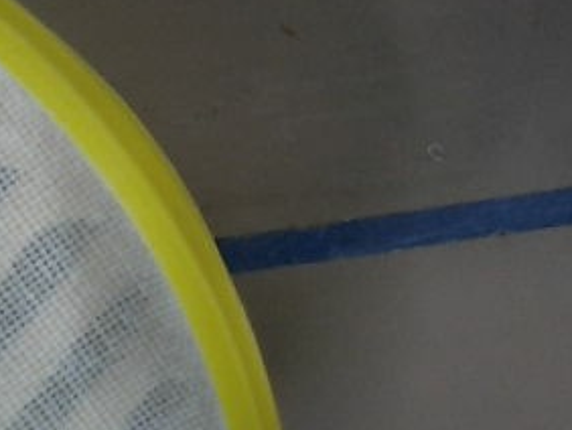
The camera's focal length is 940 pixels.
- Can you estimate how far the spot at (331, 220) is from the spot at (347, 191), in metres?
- roughly 0.008 metres
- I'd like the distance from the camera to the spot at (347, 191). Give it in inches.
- The camera is 9.6 inches from the spot at (347, 191).
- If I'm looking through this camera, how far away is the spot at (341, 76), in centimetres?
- Somewhere near 23.8 centimetres.
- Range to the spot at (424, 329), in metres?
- Approximately 0.255 metres.
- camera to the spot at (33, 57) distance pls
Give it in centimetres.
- Around 12.1 centimetres.
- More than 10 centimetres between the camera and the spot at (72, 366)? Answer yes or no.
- Yes.
